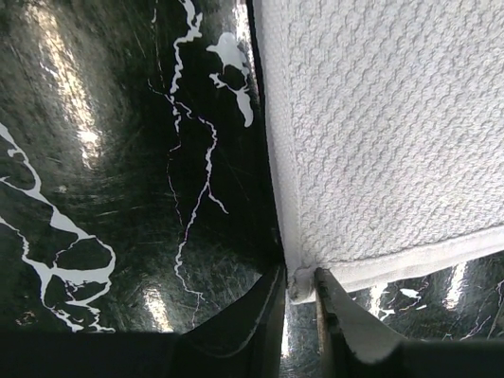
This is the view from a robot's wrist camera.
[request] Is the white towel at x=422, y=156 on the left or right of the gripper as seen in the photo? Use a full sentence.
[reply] With respect to the fingers, the white towel at x=422, y=156 is located on the right.
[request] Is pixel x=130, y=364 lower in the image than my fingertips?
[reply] Yes.
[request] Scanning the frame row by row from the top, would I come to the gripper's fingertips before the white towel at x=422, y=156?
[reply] No.
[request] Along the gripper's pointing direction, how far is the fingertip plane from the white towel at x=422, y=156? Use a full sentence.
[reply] The approach-axis offset between the TCP and the white towel at x=422, y=156 is 0.028 meters.
